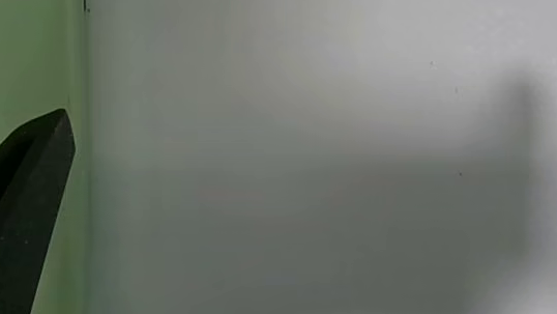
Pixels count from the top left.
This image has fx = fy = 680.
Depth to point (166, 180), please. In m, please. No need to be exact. 0.16 metres from the camera.
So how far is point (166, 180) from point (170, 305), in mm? approx 30 millimetres
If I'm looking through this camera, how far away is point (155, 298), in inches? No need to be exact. Looks like 6 inches.
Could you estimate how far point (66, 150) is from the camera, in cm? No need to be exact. Depth: 12 centimetres.
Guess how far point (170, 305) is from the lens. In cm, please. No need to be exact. I'd say 16 centimetres.
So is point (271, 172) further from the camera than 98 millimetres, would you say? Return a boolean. true
